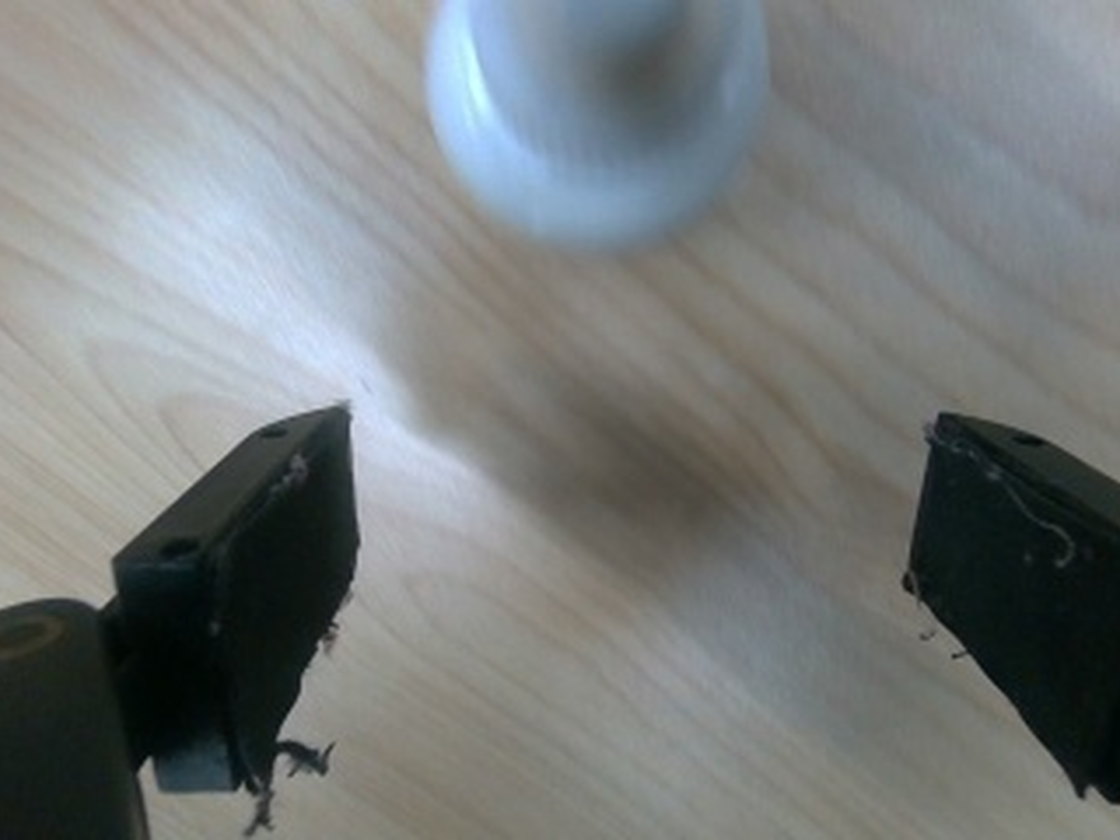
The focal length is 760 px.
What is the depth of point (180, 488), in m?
0.133
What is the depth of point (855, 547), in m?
0.132
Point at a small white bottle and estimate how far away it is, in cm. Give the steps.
Position in the image: (551, 152)
Edges: (435, 124), (754, 124)
Apparent span = 754 - 435 = 319 px
Actual span ~ 4.7 cm
Distance from the camera = focal length * actual span / apparent span = 760 * 4.7 / 319 = 11.2 cm
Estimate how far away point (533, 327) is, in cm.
12.3
